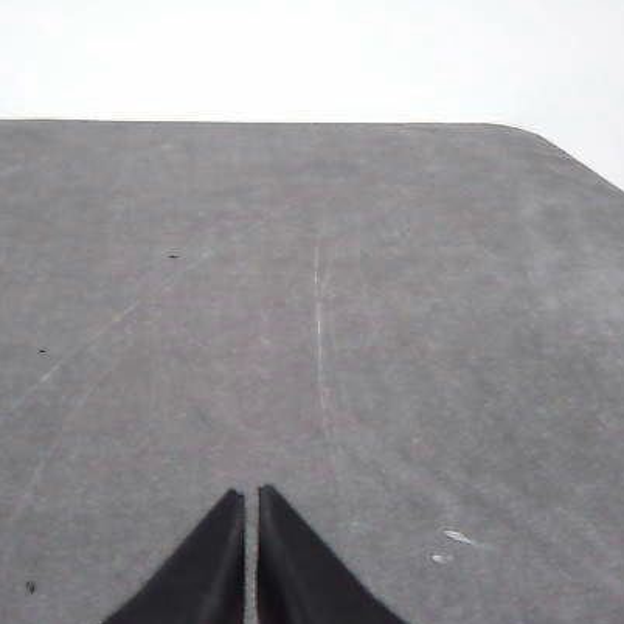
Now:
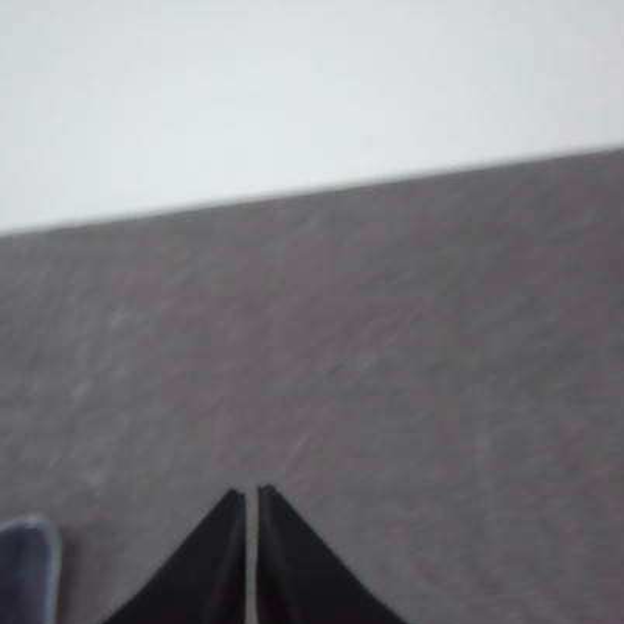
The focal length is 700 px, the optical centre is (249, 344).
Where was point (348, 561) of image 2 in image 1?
[162, 409]
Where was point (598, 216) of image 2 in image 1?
[443, 166]
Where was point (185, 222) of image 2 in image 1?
[27, 132]
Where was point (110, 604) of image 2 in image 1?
out of view
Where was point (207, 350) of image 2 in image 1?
[30, 230]
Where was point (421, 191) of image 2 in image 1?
[279, 134]
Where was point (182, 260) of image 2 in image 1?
[17, 159]
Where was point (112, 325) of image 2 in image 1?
out of view
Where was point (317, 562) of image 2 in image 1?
on the gripper
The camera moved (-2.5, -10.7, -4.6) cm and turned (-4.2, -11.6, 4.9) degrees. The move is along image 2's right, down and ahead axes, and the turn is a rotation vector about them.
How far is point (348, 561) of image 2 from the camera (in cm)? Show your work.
In image 1: (162, 409)
Lens distortion: small
Corrected for the turn = (162, 409) rotated by (4.2, 11.6, -4.9) degrees = (308, 358)
Shift in y = 358 - 561 = -203 px
Pixels from centre = 358 - 344 = 14 px
Depth = (focal length · move down - pixels from centre · move ahead) / shift = (700 · (-10.7) - 14 · (-4.6)) / (-203) = (-7490 - (-64.4)) / (-203) = -7425.6 / (-203) = 36.6 cm
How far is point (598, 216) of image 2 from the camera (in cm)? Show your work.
In image 1: (443, 166)
Lens distortion: small
Corrected for the turn = (443, 166) rotated by (4.2, 11.6, -4.9) degrees = (593, 69)
Shift in y = 69 - 216 = -147 px
Pixels from centre = 69 - 344 = -275 px
Depth = (focal length · move down - pixels from centre · move ahead) / shift = (700 · (-10.7) - (-275) · (-4.6)) / (-147) = (-7490 - 1265) / (-147) = -8755 / (-147) = 59.6 cm
